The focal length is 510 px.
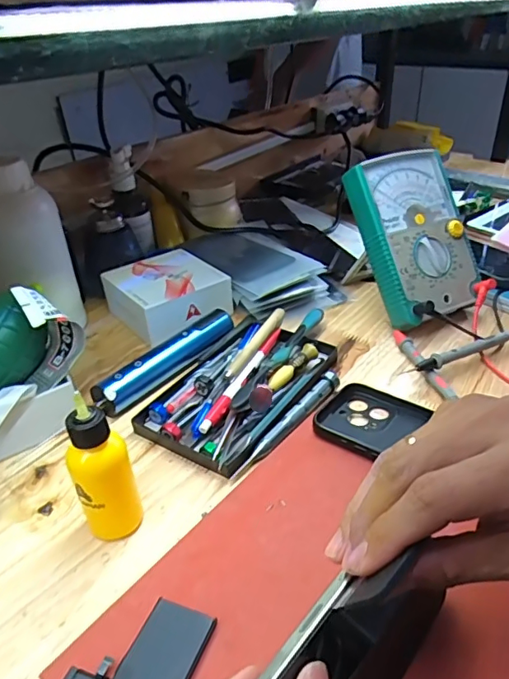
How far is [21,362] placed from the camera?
1.374 ft

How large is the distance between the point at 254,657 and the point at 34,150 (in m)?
0.662

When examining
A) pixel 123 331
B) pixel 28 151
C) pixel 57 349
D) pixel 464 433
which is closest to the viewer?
pixel 464 433

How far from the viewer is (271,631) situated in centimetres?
26.9

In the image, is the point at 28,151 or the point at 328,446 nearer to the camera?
the point at 328,446

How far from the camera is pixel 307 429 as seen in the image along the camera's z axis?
39.7 centimetres

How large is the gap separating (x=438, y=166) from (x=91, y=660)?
20.26 inches

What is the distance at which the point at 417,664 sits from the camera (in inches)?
9.79

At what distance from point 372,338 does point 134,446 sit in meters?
0.255

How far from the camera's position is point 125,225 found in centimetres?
59.3

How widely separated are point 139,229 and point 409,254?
12.67 inches

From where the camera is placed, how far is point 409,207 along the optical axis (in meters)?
0.512

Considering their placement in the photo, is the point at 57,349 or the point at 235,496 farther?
the point at 57,349

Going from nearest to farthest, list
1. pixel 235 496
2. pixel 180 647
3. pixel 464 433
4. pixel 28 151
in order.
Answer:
pixel 464 433 < pixel 180 647 < pixel 235 496 < pixel 28 151

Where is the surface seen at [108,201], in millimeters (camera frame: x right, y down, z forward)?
(-161, -152, 589)

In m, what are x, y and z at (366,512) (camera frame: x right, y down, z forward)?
(0.047, 0.072, 0.210)

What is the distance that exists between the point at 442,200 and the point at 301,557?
1.302 ft

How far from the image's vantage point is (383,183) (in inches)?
20.21

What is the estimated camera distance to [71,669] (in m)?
0.256

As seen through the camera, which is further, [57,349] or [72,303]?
[72,303]

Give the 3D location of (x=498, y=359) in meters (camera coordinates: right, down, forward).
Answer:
(0.231, 0.019, 0.474)

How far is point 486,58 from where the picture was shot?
6.966ft

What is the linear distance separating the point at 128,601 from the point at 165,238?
0.477 m
